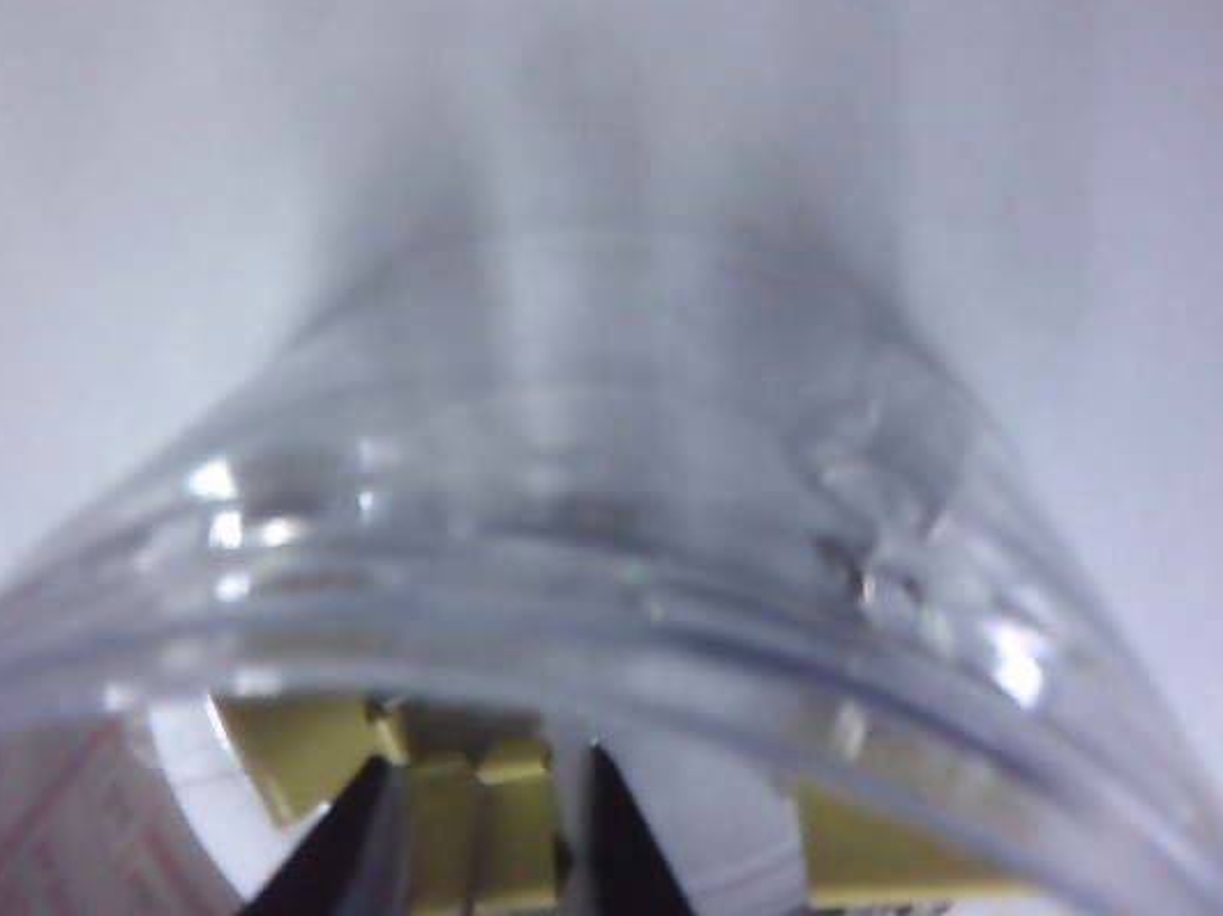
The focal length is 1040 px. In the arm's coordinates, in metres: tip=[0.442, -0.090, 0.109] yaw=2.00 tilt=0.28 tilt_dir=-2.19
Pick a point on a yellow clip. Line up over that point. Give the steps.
Yellow clip: pixel (476, 824)
Spot straight below the gripper: (530, 686)
Offset right in the image ≈ -0.005 m
Offset up in the image ≈ -0.016 m
Image right, in the arm's axes = (cos(yaw), sin(yaw)) = (cos(2.00), sin(2.00)) = (-0.416, 0.909)
Image up, in the arm's axes = (-sin(yaw), cos(yaw)) = (-0.909, -0.416)
Move = offset right × image right + offset up × image up = -0.005 × (-0.416, 0.909) + (-0.016) × (-0.909, -0.416) = (0.017, 0.002) m
New position = tip + move = (0.442, -0.090) + (0.017, 0.002) = (0.459, -0.088) m
Distance to move = √(0.017² + 0.002²) = 0.017 m
Lined up already (within 0.02 m)? 0.017 < 0.02, so yes
